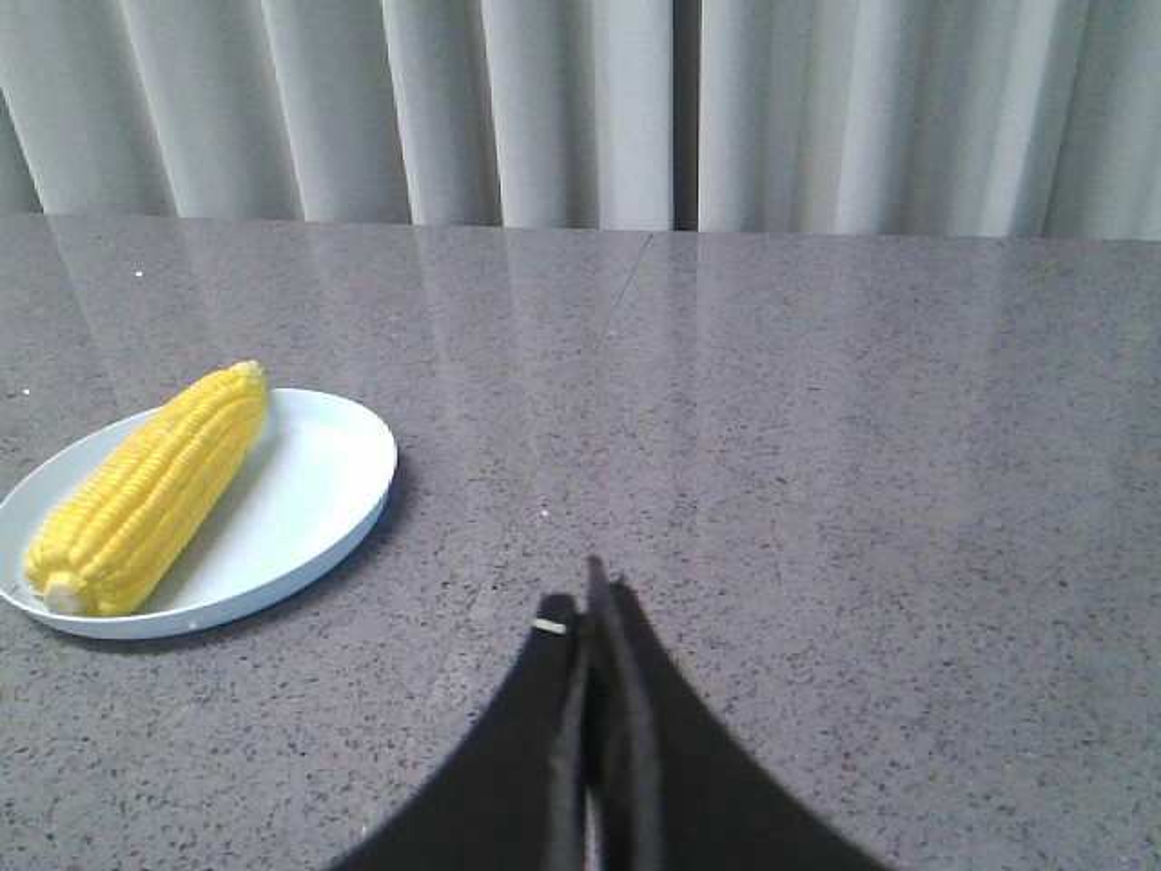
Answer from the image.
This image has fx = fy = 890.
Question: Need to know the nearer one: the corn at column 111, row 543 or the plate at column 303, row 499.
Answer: the corn

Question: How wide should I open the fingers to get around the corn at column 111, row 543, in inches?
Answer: ~1.9 in

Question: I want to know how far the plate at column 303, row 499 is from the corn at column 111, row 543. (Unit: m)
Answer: ~0.098 m

